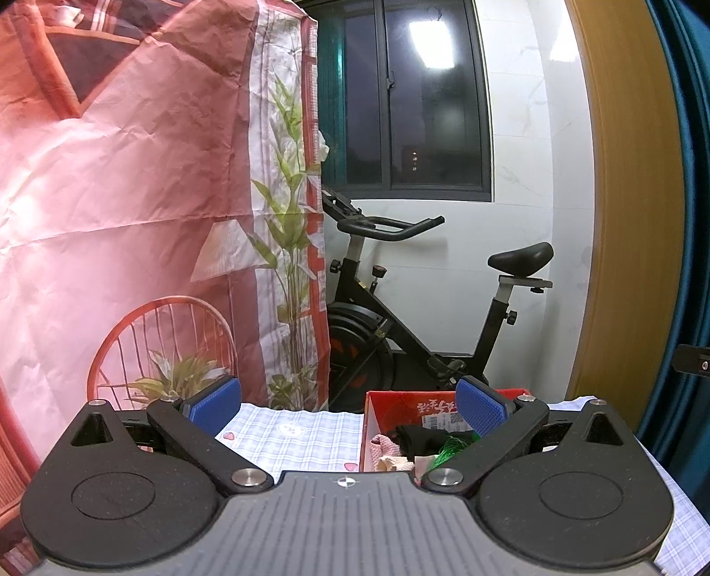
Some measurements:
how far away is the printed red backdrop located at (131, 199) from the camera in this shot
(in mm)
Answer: About 454mm
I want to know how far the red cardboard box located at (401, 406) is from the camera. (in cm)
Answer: About 57.2cm
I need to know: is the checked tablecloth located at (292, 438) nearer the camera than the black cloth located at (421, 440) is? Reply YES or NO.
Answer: NO
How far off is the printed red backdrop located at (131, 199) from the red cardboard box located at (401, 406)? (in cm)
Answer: About 59.9cm
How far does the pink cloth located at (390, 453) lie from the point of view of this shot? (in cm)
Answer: About 44.0cm
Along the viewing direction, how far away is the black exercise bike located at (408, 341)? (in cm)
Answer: About 126.2cm
